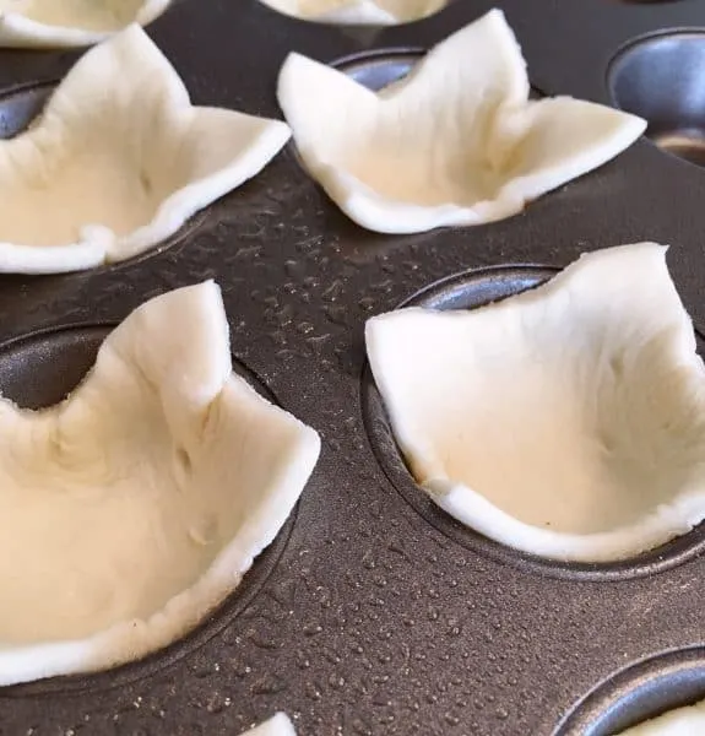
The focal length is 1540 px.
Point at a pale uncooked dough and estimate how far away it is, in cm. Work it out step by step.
Location: (444, 135)
Edges: (297, 135), (643, 131)
Size in the image = sqrt((643 - 297)**2 + (135 - 131)**2) = 346 px
True size ~ 6.2 cm
Depth = focal length * true size / size in the image = 1540 * 6.2 / 346 = 27.6 cm
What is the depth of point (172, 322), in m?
0.231
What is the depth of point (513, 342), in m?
0.246
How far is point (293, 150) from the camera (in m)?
0.268
